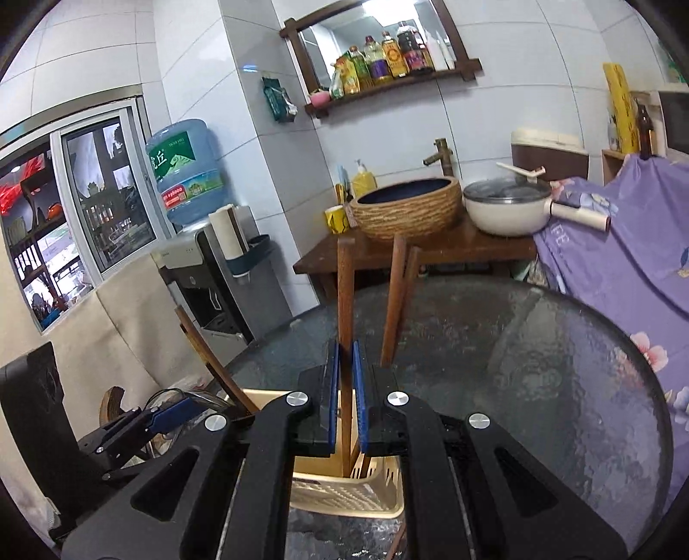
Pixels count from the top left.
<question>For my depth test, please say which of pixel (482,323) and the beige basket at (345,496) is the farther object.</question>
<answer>Pixel (482,323)</answer>
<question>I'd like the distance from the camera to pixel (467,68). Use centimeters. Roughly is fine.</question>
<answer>67 centimeters</answer>
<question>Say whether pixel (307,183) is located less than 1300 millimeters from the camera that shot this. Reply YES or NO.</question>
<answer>YES</answer>
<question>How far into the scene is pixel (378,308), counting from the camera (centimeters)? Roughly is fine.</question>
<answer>55 centimeters</answer>
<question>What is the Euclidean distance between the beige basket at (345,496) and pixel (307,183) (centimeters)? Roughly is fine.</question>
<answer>106 centimeters</answer>
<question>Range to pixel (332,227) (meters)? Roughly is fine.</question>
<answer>1.13 meters</answer>
